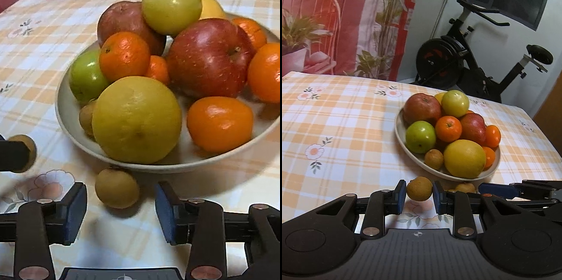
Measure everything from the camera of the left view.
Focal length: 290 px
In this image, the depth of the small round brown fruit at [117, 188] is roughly seventeen centimetres.
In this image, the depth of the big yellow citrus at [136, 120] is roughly sixteen centimetres.
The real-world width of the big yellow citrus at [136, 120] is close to five centimetres.
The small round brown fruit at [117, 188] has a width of three centimetres.
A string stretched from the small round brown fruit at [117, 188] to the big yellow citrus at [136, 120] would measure four centimetres.
